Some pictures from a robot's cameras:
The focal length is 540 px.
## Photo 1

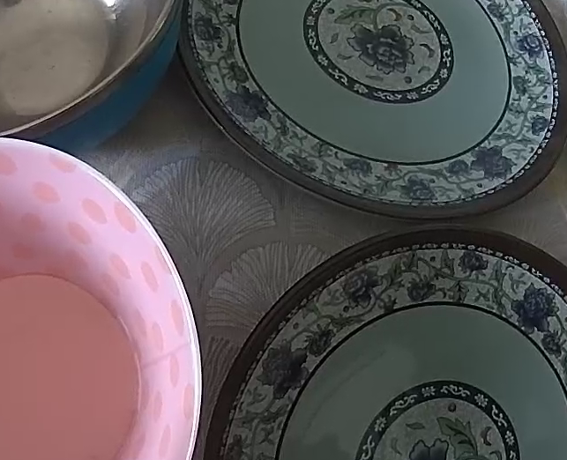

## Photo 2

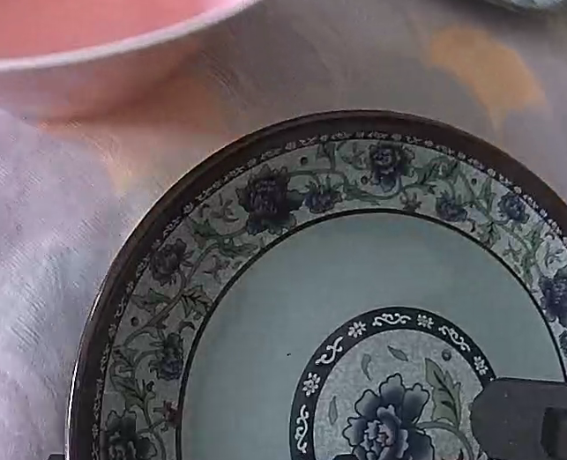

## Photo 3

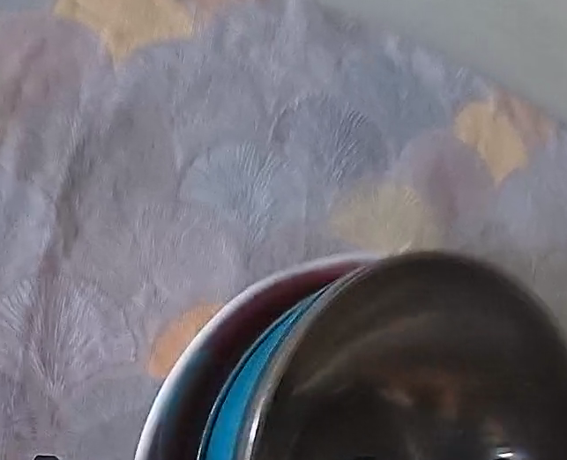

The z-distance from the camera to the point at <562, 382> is 14.5 centimeters.
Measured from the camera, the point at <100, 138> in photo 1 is 17.6 centimeters away.
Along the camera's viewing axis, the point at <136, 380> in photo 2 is 12.0 centimeters out.
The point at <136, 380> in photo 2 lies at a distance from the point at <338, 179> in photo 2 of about 7.4 centimeters.
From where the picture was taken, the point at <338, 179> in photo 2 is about 14.7 centimeters away.
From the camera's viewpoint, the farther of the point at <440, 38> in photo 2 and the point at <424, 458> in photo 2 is the point at <440, 38> in photo 2.
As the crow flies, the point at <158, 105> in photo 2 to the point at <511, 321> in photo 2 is 12.5 centimeters.
